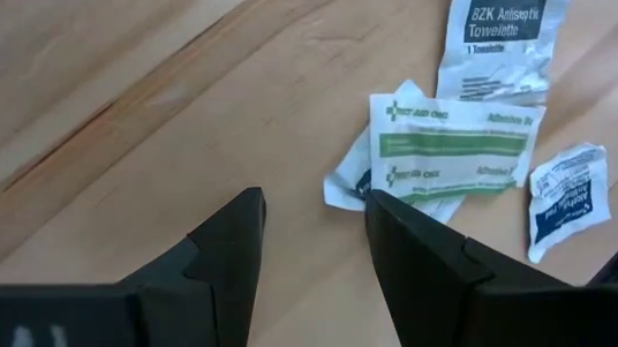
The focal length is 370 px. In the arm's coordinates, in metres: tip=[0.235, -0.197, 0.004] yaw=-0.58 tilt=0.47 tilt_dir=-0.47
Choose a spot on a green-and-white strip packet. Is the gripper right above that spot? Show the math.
Green-and-white strip packet: pixel (450, 145)
Spot straight below the gripper: (315, 206)
Gap right in the image: about 0.049 m
Gap up in the image: about 0.013 m
Image right, in the arm's axes = (cos(yaw), sin(yaw)) = (cos(-0.58), sin(-0.58)) = (0.836, -0.548)
Image up, in the arm's axes = (-sin(yaw), cos(yaw)) = (0.548, 0.836)
Move = gap right * image right + gap up * image up = 0.049 * (0.836, -0.548) + 0.013 * (0.548, 0.836) = (0.048, -0.016) m
Goal = tip + move = (0.235, -0.197) + (0.048, -0.016) = (0.283, -0.213) m
Distance to move = sqrt(0.048^2 + (-0.016)^2) = 0.051 m
Lined up (within 0.02 m)? 0.051 >= 0.02, so no
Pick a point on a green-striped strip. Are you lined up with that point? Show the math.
Green-striped strip: pixel (399, 144)
Spot straight below the gripper: (315, 206)
Gap right in the image: about 0.028 m
Gap up in the image: about 0.016 m
Image right, in the arm's axes = (cos(yaw), sin(yaw)) = (cos(-0.58), sin(-0.58)) = (0.836, -0.548)
Image up, in the arm's axes = (-sin(yaw), cos(yaw)) = (0.548, 0.836)
Move = gap right * image right + gap up * image up = 0.028 * (0.836, -0.548) + 0.016 * (0.548, 0.836) = (0.032, -0.002) m
Goal = tip + move = (0.235, -0.197) + (0.032, -0.002) = (0.267, -0.199) m
Distance to move = sqrt(0.032^2 + (-0.002)^2) = 0.032 m
Lined up (within 0.02 m)? 0.032 >= 0.02, so no
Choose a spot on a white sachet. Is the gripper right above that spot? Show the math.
White sachet: pixel (568, 208)
Spot straight below the gripper: (315, 206)
Gap right in the image: about 0.132 m
Gap up in the image: about -0.028 m
Image right, in the arm's axes = (cos(yaw), sin(yaw)) = (cos(-0.58), sin(-0.58)) = (0.836, -0.548)
Image up, in the arm's axes = (-sin(yaw), cos(yaw)) = (0.548, 0.836)
Move = gap right * image right + gap up * image up = 0.132 * (0.836, -0.548) + (-0.028) * (0.548, 0.836) = (0.095, -0.096) m
Goal = tip + move = (0.235, -0.197) + (0.095, -0.096) = (0.330, -0.293) m
Distance to move = sqrt(0.095^2 + (-0.096)^2) = 0.135 m
Lined up (within 0.02 m)? 0.135 >= 0.02, so no
